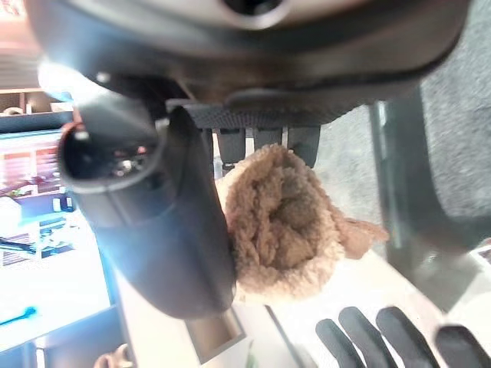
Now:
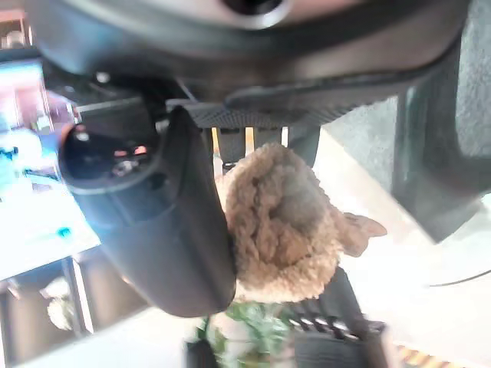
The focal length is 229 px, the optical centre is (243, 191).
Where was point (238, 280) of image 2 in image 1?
moved
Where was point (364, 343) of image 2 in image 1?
out of view
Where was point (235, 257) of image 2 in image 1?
moved
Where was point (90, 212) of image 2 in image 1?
on the gripper
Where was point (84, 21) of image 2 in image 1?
on the gripper
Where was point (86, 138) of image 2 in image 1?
on the gripper
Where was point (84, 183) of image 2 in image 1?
on the gripper
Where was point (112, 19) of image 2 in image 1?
on the gripper
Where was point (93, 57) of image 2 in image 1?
on the gripper
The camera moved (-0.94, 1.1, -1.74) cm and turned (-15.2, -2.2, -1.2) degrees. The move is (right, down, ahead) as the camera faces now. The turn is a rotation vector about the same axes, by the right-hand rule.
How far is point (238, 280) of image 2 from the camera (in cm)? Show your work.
Same point in image 1: it moved, so can't triangulate
Depth by eye ≈ 8.8 cm
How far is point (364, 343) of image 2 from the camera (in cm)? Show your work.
Same point in image 1: out of view, so can't triangulate
Depth by eye ≈ 16.0 cm
